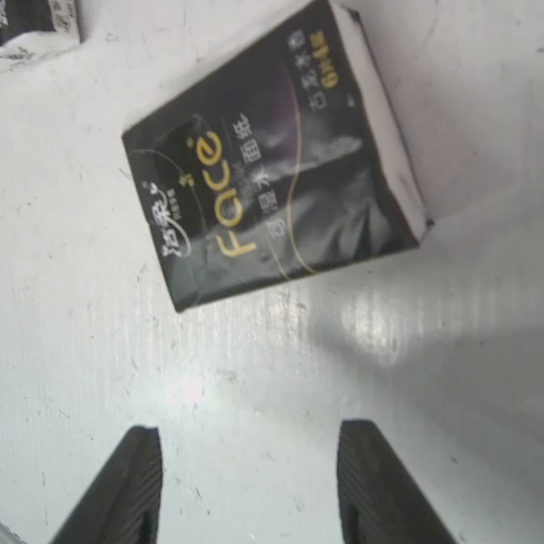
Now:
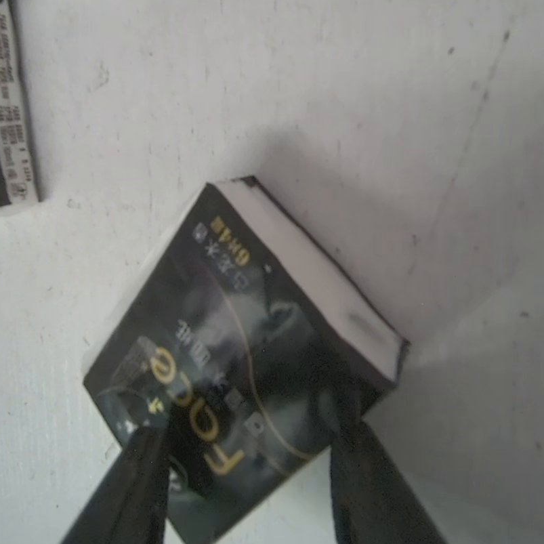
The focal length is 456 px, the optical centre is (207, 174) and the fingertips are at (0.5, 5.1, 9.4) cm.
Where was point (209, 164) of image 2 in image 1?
out of view
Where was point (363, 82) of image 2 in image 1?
out of view
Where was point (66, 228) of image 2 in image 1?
[105, 63]
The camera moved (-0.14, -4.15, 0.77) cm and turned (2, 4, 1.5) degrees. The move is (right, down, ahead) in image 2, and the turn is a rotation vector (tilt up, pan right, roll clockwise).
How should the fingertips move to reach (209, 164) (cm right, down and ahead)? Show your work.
Same point in image 1: out of view, so can't triangulate
Estimated depth ≈ 10.6 cm
Right of the camera = (x - centre x) × depth / focal length = (209 - 207) × 10.6 / 456 = 0.0 cm
Down from the camera = (y - centre y) × depth / focal length = (164 - 174) × 10.6 / 456 = -0.2 cm
Offset = (right, down, depth) - fingertips = (0.0, -0.2, 10.6) - (0.5, 5.1, 9.4) = (-0.5, -5.3, 1.2) cm
Is that point where the fingertips would close? no
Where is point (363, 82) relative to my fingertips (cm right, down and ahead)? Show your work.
Same point in image 1: out of view, so can't triangulate
Estimated depth ≈ 8.7 cm
Right of the camera ≈ 3.0 cm
Down from the camera ≈ -1.6 cm
Offset = (right, down, depth) - fingertips = (3.0, -1.6, 8.7) - (0.5, 5.1, 9.4) = (2.5, -6.7, -0.7) cm
Is that point where the fingertips would close? no
